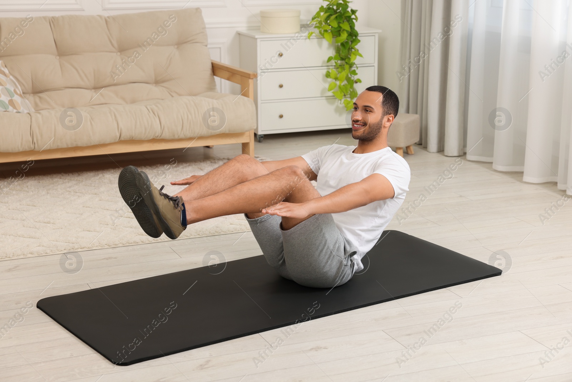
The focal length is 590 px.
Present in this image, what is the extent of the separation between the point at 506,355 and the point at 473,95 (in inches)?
101

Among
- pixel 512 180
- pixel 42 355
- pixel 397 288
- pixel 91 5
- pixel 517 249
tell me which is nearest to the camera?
pixel 42 355

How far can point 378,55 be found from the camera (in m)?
4.96

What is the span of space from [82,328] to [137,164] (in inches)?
85.2

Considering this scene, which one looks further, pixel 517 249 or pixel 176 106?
pixel 176 106

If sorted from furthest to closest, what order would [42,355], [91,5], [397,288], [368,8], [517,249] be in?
[368,8] → [91,5] → [517,249] → [397,288] → [42,355]

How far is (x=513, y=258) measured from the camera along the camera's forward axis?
238cm

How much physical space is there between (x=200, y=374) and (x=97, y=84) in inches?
112

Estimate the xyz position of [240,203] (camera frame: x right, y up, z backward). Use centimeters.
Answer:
(-13, -4, -173)

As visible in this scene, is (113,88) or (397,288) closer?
(397,288)

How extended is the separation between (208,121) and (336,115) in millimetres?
1399

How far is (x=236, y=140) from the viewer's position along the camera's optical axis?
12.3 feet

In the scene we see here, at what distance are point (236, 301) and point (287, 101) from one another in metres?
2.74

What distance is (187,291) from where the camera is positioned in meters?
2.04

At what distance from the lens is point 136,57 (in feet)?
13.2

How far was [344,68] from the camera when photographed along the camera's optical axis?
4512 mm

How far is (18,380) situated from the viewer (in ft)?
5.14

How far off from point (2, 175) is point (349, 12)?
265cm

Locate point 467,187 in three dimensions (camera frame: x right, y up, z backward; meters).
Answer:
(1.04, 0.02, -3.40)

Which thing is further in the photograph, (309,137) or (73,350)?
(309,137)

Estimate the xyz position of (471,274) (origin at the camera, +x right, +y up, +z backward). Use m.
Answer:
(0.68, -0.31, -2.18)

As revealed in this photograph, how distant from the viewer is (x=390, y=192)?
1838mm

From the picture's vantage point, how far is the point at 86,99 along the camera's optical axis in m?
3.86
